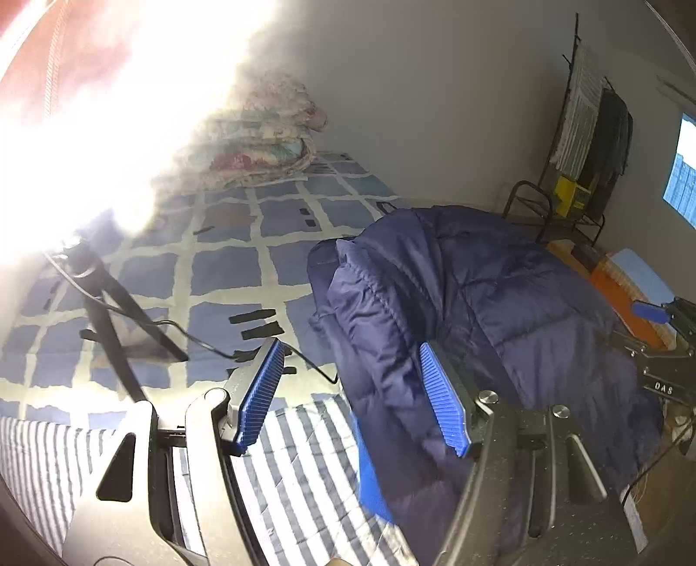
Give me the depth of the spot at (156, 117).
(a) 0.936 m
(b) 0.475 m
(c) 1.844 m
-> b
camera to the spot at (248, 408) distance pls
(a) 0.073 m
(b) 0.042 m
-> a
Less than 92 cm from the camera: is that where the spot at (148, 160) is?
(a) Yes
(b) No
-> a
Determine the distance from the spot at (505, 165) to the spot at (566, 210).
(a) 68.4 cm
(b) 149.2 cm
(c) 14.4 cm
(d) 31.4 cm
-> a
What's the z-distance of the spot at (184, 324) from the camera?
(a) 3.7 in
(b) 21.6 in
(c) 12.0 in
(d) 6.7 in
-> c
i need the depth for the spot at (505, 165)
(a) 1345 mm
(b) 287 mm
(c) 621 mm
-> a
